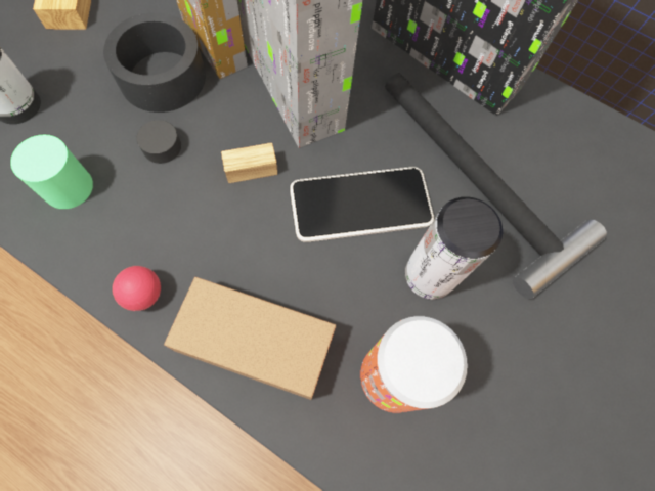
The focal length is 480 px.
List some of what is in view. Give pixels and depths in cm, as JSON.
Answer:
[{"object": "block", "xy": [250, 163], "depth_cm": 50.6}, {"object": "phone", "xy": [360, 204], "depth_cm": 51.5}, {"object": "can", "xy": [453, 247], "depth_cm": 36.8}, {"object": "cylinder", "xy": [159, 141], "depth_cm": 51.6}]

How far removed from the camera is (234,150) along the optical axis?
51.0cm

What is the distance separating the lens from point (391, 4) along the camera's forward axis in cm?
56.2

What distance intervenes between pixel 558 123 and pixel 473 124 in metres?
0.105

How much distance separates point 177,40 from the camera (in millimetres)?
560

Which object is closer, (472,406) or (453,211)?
(453,211)

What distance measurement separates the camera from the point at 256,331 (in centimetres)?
42.9

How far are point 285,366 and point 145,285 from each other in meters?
0.150

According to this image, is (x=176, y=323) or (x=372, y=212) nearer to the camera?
(x=176, y=323)

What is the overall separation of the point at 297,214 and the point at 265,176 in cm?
6.1

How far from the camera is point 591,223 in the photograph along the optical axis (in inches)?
19.77

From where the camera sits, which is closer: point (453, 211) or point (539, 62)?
point (453, 211)

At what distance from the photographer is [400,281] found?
0.495 meters

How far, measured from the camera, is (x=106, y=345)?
4.151 feet

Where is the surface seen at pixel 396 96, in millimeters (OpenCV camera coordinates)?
(81, -175, 560)

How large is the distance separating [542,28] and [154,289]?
44.4 cm

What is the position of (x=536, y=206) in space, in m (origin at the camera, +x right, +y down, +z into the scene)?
(0.234, -0.044, 0.534)

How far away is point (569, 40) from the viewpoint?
0.798m
